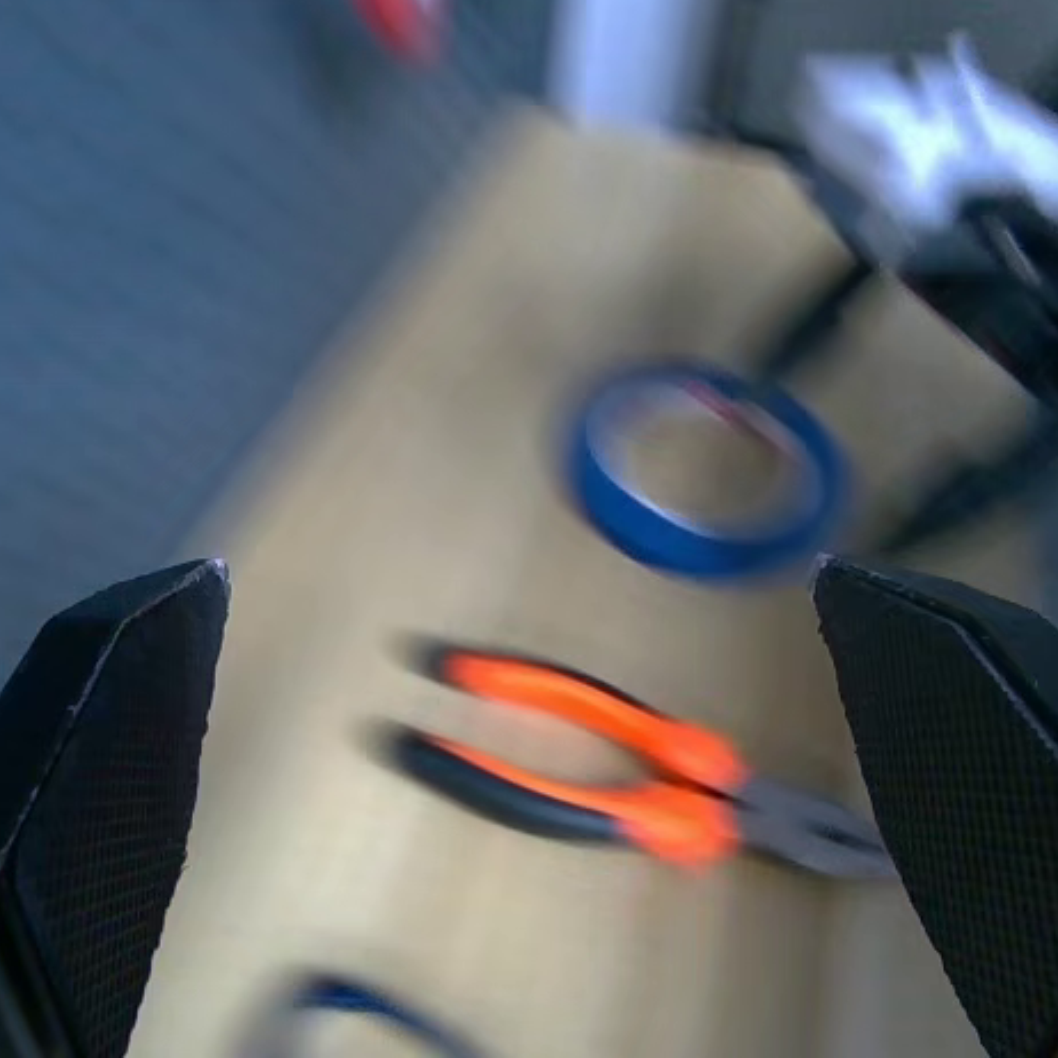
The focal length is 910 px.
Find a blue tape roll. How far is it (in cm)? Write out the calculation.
Location: (656, 537)
Edge pixels: (572, 430), (839, 519)
Span in pixels = sqrt((839 - 572)^2 + (519 - 430)^2) = 281 px
Actual span: about 10.7 cm
Distance = focal length * actual span / span in pixels = 910 * 10.7 / 281 = 34.7 cm
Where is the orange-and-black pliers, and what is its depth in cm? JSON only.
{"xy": [706, 807], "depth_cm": 26.5}
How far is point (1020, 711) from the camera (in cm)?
6.6
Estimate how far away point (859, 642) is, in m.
0.094
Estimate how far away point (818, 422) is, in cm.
36.6
